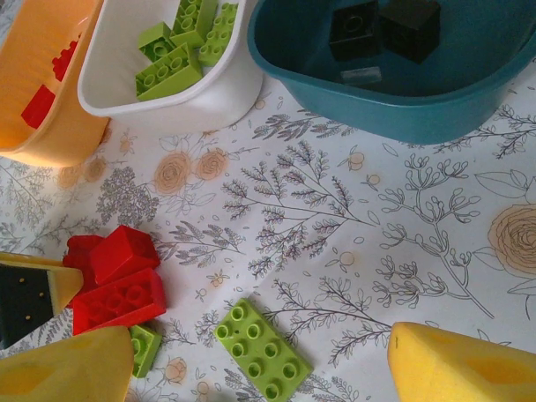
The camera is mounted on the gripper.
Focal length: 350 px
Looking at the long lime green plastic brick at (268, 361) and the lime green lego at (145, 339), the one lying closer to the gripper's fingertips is the long lime green plastic brick.
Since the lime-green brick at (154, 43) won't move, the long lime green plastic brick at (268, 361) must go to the left in the image to meet it.
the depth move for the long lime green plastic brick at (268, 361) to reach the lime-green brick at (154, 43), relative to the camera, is farther
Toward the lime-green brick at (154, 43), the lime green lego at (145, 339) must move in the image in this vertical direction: up.
